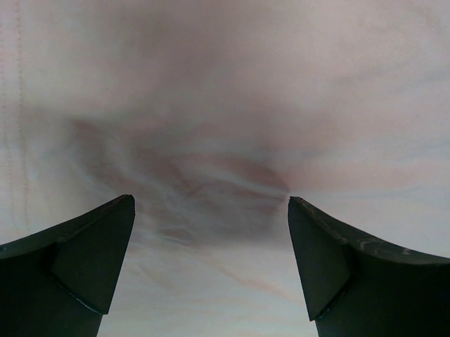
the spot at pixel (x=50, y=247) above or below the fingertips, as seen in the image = below
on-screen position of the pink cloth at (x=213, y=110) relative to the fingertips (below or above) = above
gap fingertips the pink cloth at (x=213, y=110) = 0.049 metres
